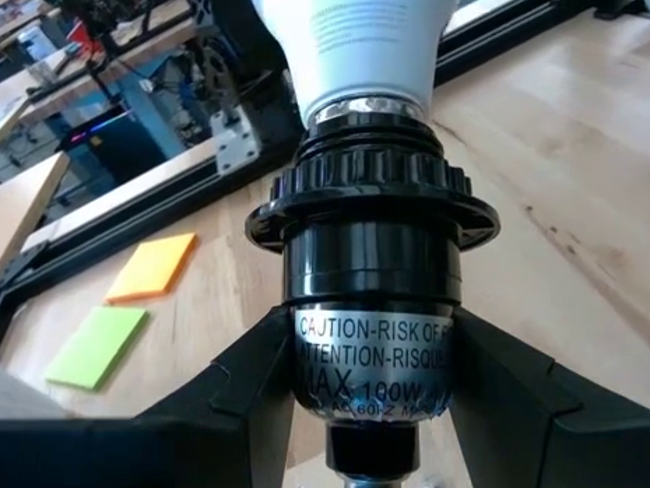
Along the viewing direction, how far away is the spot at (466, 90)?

Around 47cm.

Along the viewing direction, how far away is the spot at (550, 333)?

Around 24cm.

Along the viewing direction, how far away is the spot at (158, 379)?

Around 34cm.

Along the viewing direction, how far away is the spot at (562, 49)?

Around 45cm.

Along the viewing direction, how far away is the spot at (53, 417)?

Around 33cm.

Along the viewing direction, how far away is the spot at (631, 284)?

Around 24cm.

